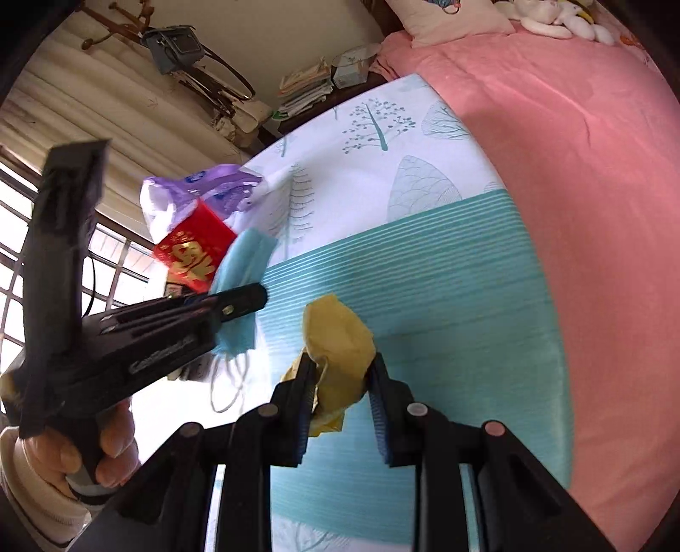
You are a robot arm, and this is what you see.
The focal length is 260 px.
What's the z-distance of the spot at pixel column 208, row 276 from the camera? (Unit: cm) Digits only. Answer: 25.0
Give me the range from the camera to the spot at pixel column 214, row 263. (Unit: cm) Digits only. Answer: 25.0
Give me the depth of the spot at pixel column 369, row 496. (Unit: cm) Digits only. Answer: 12.6
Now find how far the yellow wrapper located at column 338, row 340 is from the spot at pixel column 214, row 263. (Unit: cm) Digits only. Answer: 20.6
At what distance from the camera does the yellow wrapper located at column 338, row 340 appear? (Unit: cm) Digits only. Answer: 10.0
